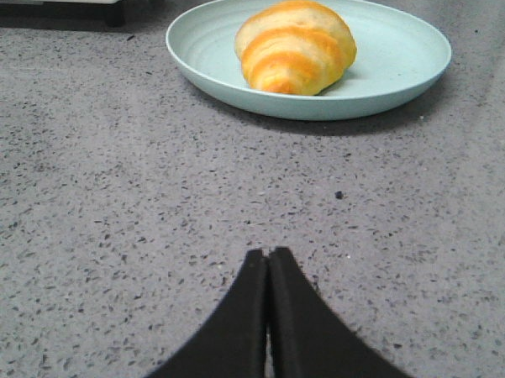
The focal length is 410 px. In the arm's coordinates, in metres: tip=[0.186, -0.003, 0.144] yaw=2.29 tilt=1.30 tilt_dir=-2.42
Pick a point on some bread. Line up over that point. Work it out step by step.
Bread: pixel (294, 46)
Going straight down, the gripper lands at: (275, 352)
Error right in the image ≈ 0.016 m
Error up in the image ≈ 0.175 m
Image right, in the arm's axes = (cos(yaw), sin(yaw)) = (cos(2.29), sin(2.29)) = (-0.659, 0.752)
Image up, in the arm's axes = (-sin(yaw), cos(yaw)) = (-0.752, -0.659)
Move = error right × image right + error up × image up = 0.016 × (-0.659, 0.752) + 0.175 × (-0.752, -0.659) = (-0.142, -0.103) m
Goal = tip + move = (0.186, -0.003) + (-0.142, -0.103) = (0.044, -0.106) m
Distance to move = √((-0.142)² + (-0.103)²) = 0.175 m
Lined up before the move (within 0.02 m)? 0.175 ≥ 0.02, so no
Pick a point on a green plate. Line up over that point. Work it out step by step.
Green plate: pixel (402, 58)
Going straight down, the gripper lands at: (275, 352)
Error right in the image ≈ 0.107 m
Error up in the image ≈ 0.239 m
Image right, in the arm's axes = (cos(yaw), sin(yaw)) = (cos(2.29), sin(2.29)) = (-0.659, 0.752)
Image up, in the arm's axes = (-sin(yaw), cos(yaw)) = (-0.752, -0.659)
Move = error right × image right + error up × image up = 0.107 × (-0.659, 0.752) + 0.239 × (-0.752, -0.659) = (-0.250, -0.077) m
Goal = tip + move = (0.186, -0.003) + (-0.250, -0.077) = (-0.064, -0.080) m
Distance to move = √((-0.250)² + (-0.077)²) = 0.262 m
Lined up before the move (within 0.02 m)? 0.262 ≥ 0.02, so no
